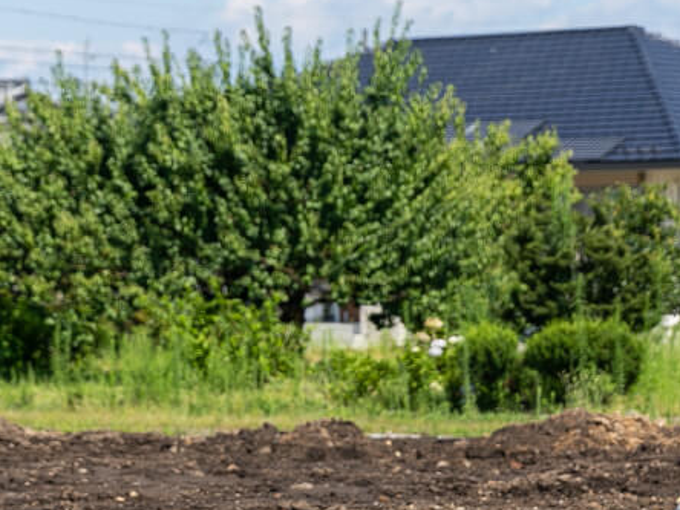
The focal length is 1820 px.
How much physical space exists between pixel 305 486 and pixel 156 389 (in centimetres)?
717

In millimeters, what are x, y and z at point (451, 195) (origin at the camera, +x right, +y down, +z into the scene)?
(1401, -750, 23153)

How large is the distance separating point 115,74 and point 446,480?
10084 millimetres

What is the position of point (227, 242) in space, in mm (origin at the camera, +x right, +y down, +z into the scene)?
(-1362, -146, 22103)

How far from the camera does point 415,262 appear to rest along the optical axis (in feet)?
72.8

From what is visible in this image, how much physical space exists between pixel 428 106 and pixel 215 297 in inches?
143

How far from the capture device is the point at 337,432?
17.6 metres

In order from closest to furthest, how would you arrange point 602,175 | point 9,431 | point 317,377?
point 9,431
point 317,377
point 602,175

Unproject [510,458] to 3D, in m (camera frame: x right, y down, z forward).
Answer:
(1.54, 1.84, 16.41)

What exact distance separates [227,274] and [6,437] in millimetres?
5415

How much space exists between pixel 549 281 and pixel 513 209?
3461mm

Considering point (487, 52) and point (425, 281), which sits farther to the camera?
point (487, 52)

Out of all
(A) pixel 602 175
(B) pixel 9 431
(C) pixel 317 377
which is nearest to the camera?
(B) pixel 9 431

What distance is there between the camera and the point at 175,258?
22645 millimetres

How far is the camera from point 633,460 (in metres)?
15.8

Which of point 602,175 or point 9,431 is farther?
point 602,175

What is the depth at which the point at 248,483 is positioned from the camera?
15.3 m

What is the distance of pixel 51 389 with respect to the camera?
22811 millimetres

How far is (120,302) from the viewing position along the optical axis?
2304 cm

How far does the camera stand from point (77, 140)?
76.7 ft

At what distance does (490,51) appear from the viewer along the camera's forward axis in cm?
4915

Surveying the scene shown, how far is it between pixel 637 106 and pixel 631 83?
122 centimetres
